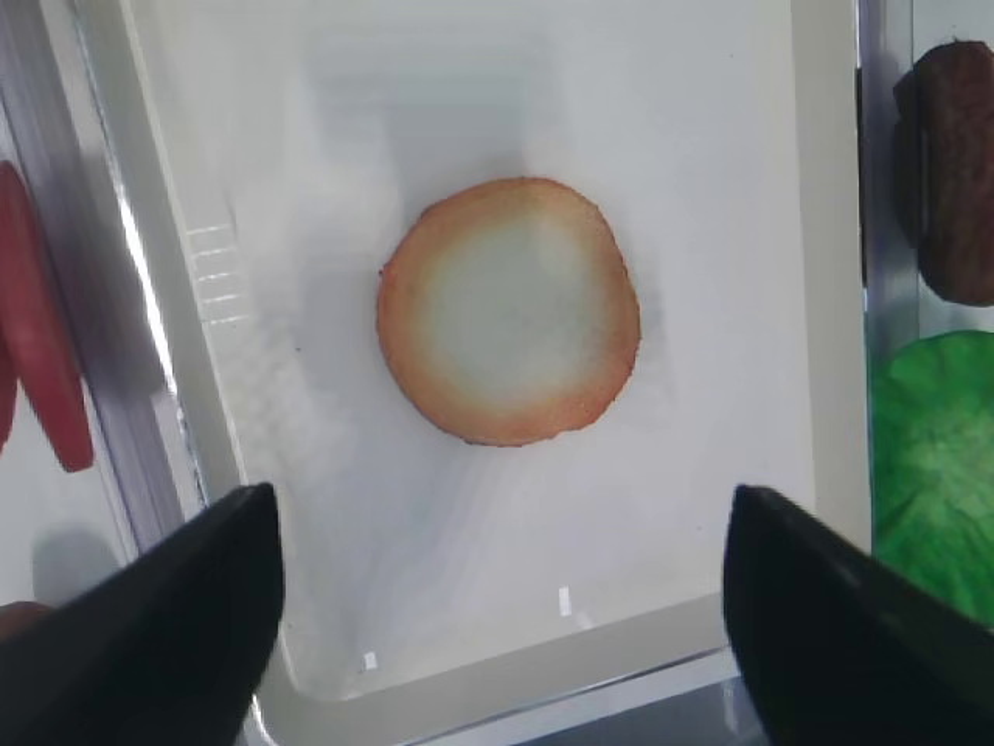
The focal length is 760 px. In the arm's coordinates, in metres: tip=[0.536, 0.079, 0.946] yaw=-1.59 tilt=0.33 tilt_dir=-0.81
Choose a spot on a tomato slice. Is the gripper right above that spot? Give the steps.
Tomato slice: at (33, 330)
Where the gripper would land: (395, 361)
Error right in the picture ≈ -0.091 m
Error up in the picture ≈ 0.021 m
Picture right, in the arm's axes = (cos(yaw), sin(yaw)) = (cos(-1.59), sin(-1.59)) = (-0.019, -1.000)
Picture up, in the arm's axes = (-sin(yaw), cos(yaw)) = (1.000, -0.019)
Move = error right × picture right + error up × picture up = -0.091 × (-0.019, -1.000) + 0.021 × (1.000, -0.019) = (0.023, 0.091) m
Target = tip + move = (0.536, 0.079) + (0.023, 0.091) = (0.559, 0.170) m
Distance to move = √(0.023² + 0.091²) = 0.094 m
Lined up (within 0.02 m)? 0.094 ≥ 0.02, so no
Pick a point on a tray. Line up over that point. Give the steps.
Tray: at (471, 583)
Where the gripper would land: (395, 361)
Error right in the picture ≈ 0.030 m
Error up in the picture ≈ -0.093 m
Picture right, in the arm's axes = (cos(yaw), sin(yaw)) = (cos(-1.59), sin(-1.59)) = (-0.019, -1.000)
Picture up, in the arm's axes = (-sin(yaw), cos(yaw)) = (1.000, -0.019)
Move = error right × picture right + error up × picture up = 0.030 × (-0.019, -1.000) + (-0.093) × (1.000, -0.019) = (-0.094, -0.028) m
Target = tip + move = (0.536, 0.079) + (-0.094, -0.028) = (0.442, 0.051) m
Distance to move = √((-0.094)² + (-0.028)²) = 0.098 m
Lined up already (within 0.02 m)? 0.098 ≥ 0.02, so no
